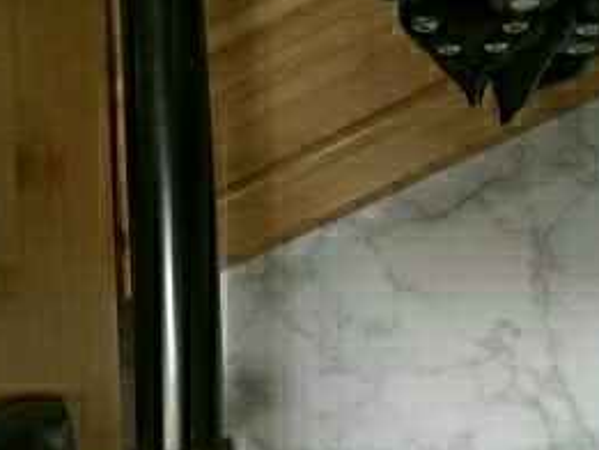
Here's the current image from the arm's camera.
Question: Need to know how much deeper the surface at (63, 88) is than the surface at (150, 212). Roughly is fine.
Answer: approx. 50 mm

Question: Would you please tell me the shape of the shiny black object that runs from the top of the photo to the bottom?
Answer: It is long and straight, like a pole or tube.

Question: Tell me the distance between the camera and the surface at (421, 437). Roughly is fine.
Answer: approx. 245 mm

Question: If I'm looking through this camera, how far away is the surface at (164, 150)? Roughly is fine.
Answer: approx. 182 mm

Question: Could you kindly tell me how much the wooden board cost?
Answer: I'm sorry, but its price can't be told from this photo.

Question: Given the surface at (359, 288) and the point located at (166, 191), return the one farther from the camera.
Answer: the surface at (359, 288)

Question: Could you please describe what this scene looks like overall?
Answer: The view shows wooden surfaces beside a white, marble-patterned surface with grey veins. A shiny black pole-like object runs down the left part of the photo, and a dark piece with pointed tips and metal studs or screws is at the top right. Another dark object is partly visible in the bottom left corner.

